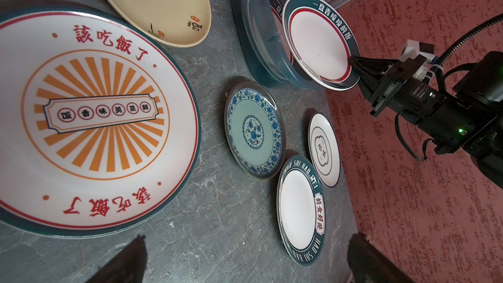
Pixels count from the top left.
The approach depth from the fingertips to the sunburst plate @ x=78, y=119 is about four inches.
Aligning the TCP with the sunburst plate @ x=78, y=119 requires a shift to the left.
